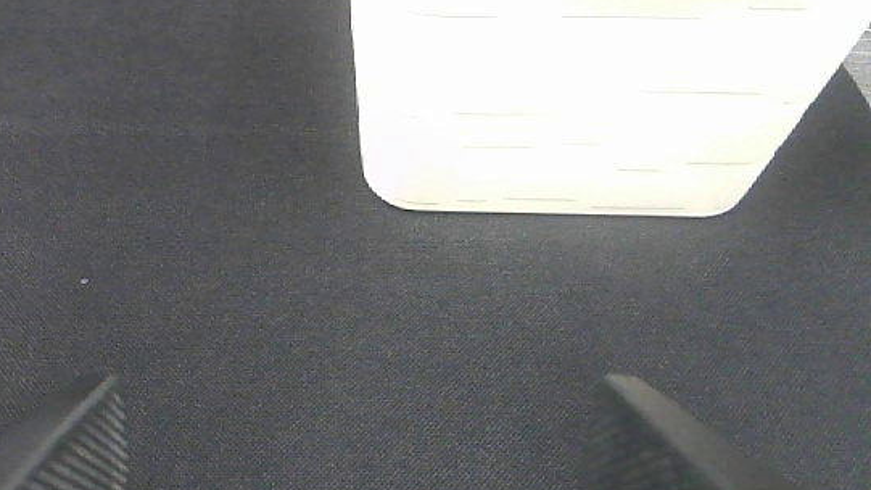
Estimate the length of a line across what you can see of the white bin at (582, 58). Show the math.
Actual size ≈ 21.0 cm
Edge pixels: (353, 41), (857, 41)
Size in pixels = 857 - 353 = 504 px
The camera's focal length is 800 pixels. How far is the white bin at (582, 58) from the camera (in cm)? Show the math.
Distance = focal length × actual size / size in pixels = 800 × 21.0 / 504 = 33.3 cm
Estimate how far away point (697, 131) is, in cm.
38.5
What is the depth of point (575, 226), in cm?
44.8
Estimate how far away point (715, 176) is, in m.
0.416
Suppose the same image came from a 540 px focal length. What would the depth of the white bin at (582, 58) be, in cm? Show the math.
Distance = focal length × actual size / size in pixels = 540 × 21.0 / 504 = 22.5 cm
